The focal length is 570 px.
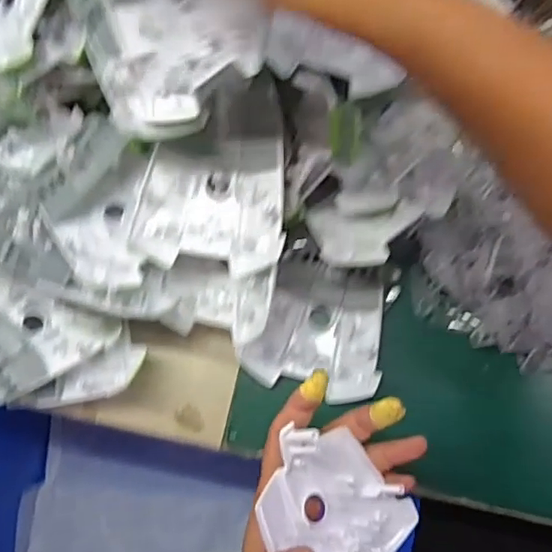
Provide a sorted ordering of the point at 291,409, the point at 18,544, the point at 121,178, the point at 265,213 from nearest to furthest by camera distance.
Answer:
the point at 291,409
the point at 265,213
the point at 121,178
the point at 18,544

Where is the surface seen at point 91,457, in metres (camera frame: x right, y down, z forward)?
(-0.262, 0.259, 0.778)

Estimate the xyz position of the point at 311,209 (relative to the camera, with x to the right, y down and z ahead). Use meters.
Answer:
(0.025, -0.045, 0.408)

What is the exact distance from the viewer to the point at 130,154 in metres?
0.400

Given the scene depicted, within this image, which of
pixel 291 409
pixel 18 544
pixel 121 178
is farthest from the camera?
pixel 18 544

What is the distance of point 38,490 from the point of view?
765 millimetres

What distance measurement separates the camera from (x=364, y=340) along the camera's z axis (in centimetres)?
41.1

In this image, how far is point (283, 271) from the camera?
42.8 cm

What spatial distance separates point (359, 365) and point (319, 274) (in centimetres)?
7.4

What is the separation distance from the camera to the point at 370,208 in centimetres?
39.4

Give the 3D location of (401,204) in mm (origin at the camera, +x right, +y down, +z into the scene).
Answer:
(83, -46, 387)

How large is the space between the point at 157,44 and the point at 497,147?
193 mm

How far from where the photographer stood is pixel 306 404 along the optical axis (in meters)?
0.307

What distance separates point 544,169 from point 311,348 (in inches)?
8.75

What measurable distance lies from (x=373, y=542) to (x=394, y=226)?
0.654 ft

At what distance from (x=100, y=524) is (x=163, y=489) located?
0.105 metres

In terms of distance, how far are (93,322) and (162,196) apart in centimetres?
10.0

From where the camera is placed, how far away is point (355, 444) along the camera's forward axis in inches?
12.68

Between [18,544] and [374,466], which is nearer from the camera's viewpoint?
[374,466]

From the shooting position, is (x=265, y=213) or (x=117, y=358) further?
(x=117, y=358)

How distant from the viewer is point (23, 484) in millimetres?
738

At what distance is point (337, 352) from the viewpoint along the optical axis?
419 mm

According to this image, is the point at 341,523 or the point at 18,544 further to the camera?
the point at 18,544
